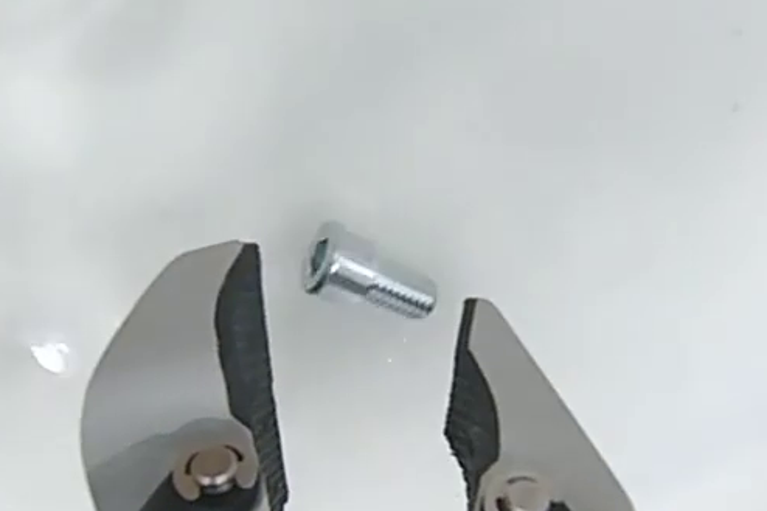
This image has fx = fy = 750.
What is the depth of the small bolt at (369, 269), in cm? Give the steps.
True size ~ 2.4 cm
Edges: (310, 254), (437, 288)
Apparent size = sqrt((437 - 310)**2 + (288 - 254)**2) = 131 px
Distance from the camera = focal length * true size / apparent size = 750 * 2.4 / 131 = 13.7 cm
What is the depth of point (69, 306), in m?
0.131
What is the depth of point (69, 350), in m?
0.138
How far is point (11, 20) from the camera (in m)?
0.101
